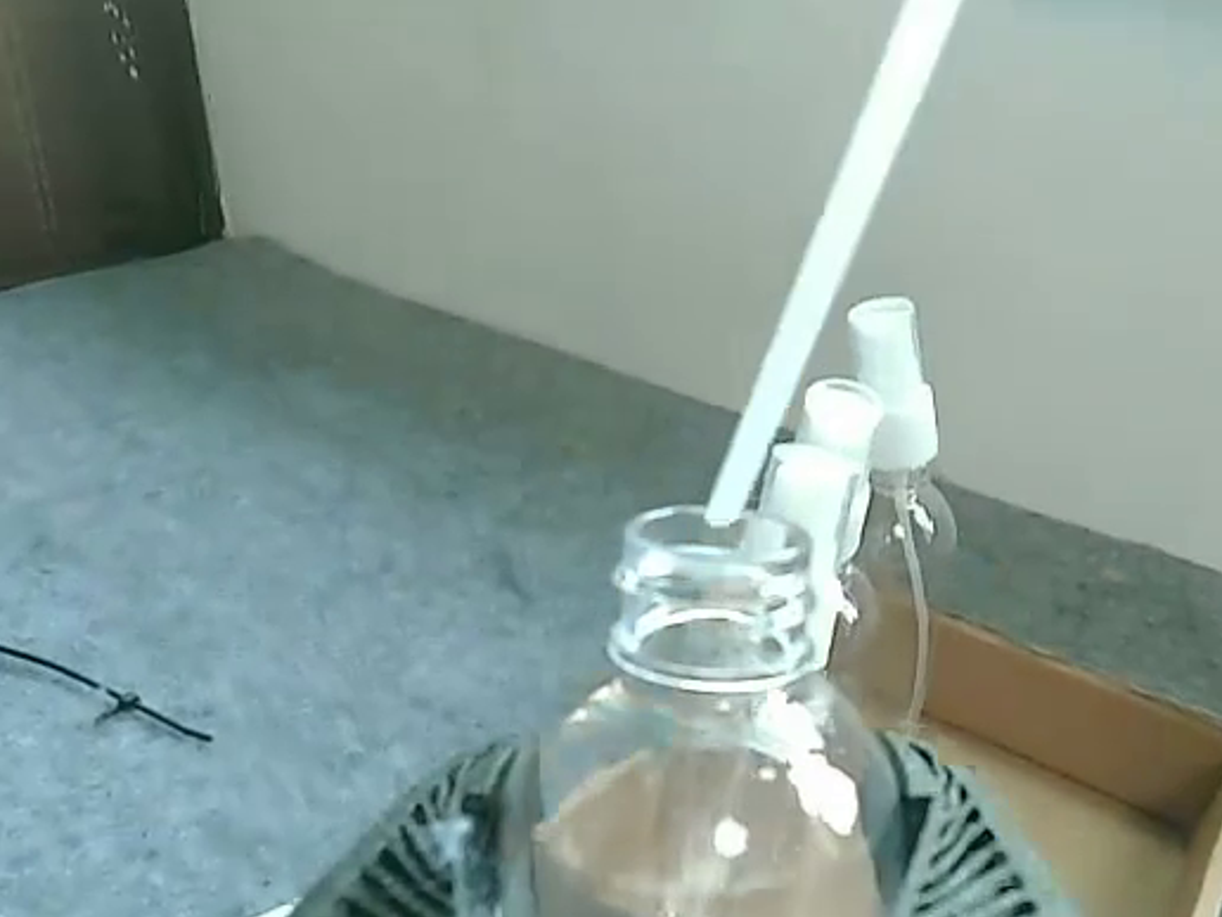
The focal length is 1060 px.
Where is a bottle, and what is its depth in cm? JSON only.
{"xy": [702, 858], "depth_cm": 10.2}
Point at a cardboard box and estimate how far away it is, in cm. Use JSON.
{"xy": [1128, 787], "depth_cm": 33.4}
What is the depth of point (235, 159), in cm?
68.7
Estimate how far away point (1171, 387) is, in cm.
44.4
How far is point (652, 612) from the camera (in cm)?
10.4
